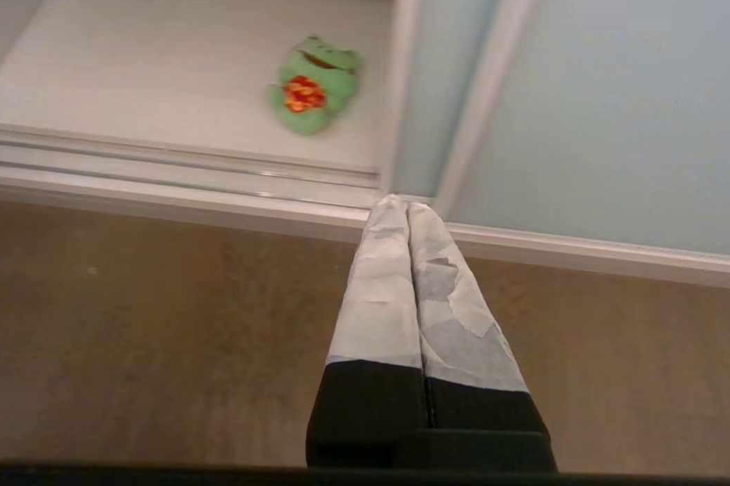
the frog measured width (inches): 5
further back: the thin vertical frame strip at <488, 89> or the frog: frog
estimated 3D distance, the thin vertical frame strip at <488, 89> to the frog at <314, 89> (inches): 14
